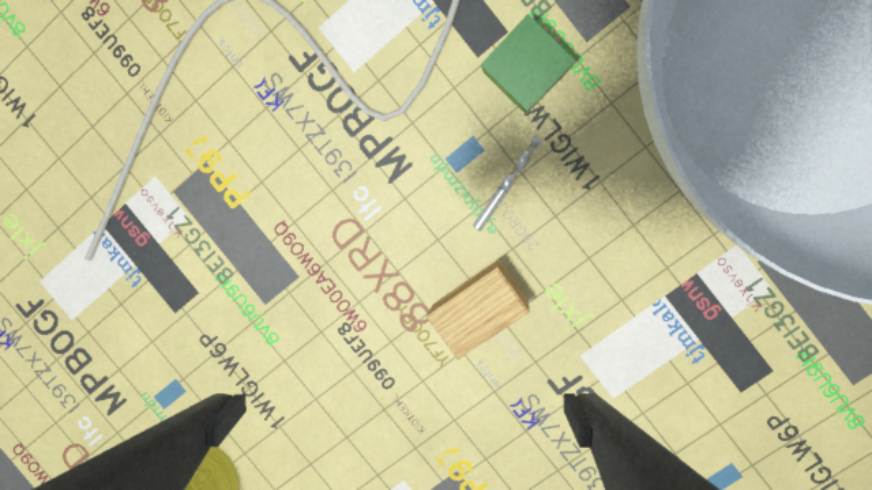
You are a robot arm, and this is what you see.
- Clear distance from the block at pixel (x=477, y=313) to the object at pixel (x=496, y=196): 2 cm
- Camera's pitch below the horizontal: 79°
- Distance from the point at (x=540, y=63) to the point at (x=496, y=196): 8 cm
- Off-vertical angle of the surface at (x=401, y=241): 90°
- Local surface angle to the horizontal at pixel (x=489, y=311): 0°
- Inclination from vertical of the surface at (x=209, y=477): 2°
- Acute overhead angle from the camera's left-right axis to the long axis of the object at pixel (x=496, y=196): 56°
